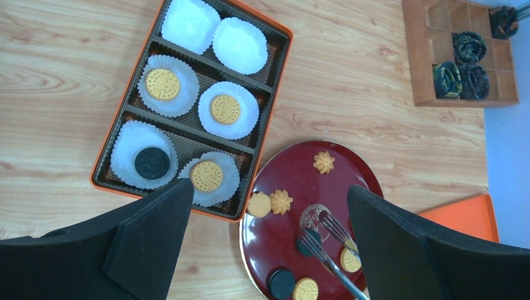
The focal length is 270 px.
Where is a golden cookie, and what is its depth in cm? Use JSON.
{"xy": [207, 172], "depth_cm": 40.8}
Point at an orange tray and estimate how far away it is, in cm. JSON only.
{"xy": [466, 215], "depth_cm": 65.5}
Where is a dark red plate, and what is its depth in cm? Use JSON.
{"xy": [317, 190], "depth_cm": 49.5}
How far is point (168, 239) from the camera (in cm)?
11.6
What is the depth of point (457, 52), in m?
0.624
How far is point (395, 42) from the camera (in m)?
0.622
